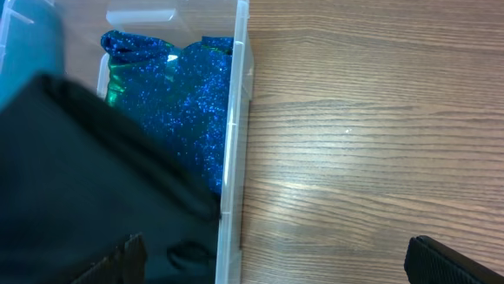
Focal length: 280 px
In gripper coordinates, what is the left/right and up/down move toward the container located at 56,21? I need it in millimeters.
282 mm left, 68 mm up.
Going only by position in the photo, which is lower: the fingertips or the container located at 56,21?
The fingertips.
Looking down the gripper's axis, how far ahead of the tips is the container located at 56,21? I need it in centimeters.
Around 31.7 cm.
